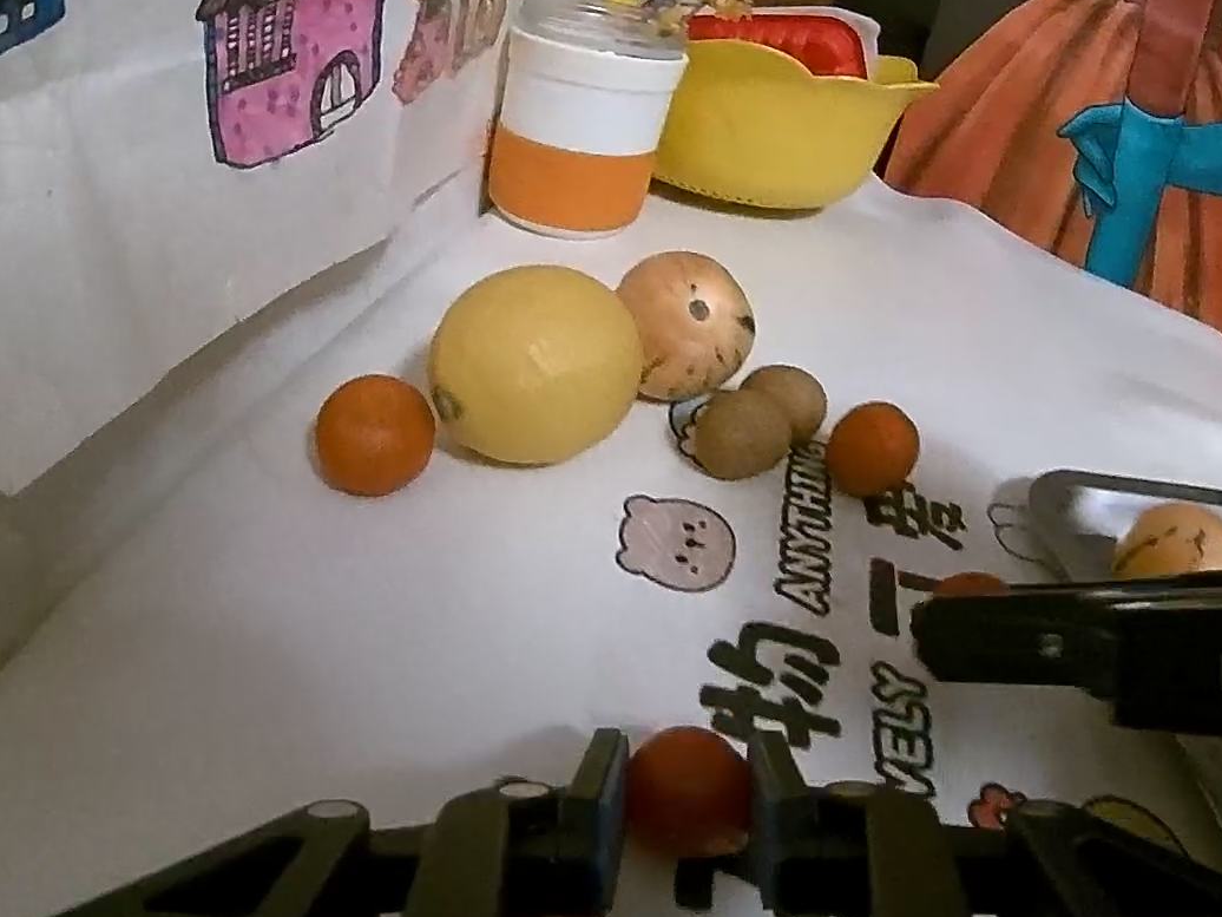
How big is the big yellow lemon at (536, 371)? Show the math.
True size ≈ 5.5 cm
Endpoints: (536, 266), (536, 464)
Size in the image = 464 − 266 = 198 px
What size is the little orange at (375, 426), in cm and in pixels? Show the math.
True size ≈ 3.2 cm
Endpoints: (375, 375), (375, 496)
Size in the image = 496 − 375 = 121 px
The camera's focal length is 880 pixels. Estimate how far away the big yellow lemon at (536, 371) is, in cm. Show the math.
Distance = focal length × true size ÷ size in the image = 880 × 5.5 ÷ 198 = 24.4 cm
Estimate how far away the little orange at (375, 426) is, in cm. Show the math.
Distance = focal length × true size ÷ size in the image = 880 × 3.2 ÷ 121 = 23.3 cm
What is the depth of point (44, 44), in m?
0.112
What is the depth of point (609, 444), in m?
0.269
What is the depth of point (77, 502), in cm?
17.0
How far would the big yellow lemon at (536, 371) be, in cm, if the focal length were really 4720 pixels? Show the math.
Distance = focal length × true size ÷ size in the image = 4720 × 5.5 ÷ 198 = 131.1 cm
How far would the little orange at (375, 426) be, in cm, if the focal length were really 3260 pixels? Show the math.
Distance = focal length × true size ÷ size in the image = 3260 × 3.2 ÷ 121 = 86.2 cm
